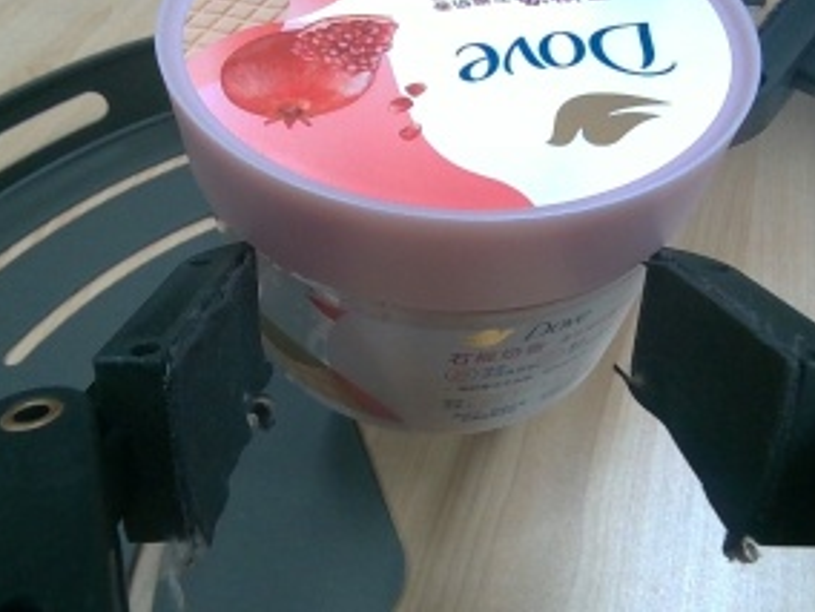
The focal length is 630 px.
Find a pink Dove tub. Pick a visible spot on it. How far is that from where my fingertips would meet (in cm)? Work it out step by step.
Where the fingertips would meet: at (446, 309), depth ≈ 11.4 cm
Pink Dove tub: at (463, 90), depth ≈ 8.0 cm
Ahead = object depth - fingertip depth = 8.0 - 11.4 = -3.4 cm
Right of the fingertips ≈ -0.1 cm
Down from the fingertips ≈ -3.0 cm
Total distance = √(ahead² + right² + down²) = √((-3.4)² + (-0.1)² + (-3.0)²) = 4.5 cm
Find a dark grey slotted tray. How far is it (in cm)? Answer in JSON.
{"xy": [305, 553], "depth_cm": 16.7}
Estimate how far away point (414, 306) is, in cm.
7.9
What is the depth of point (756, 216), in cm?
22.9
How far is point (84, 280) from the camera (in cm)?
22.6
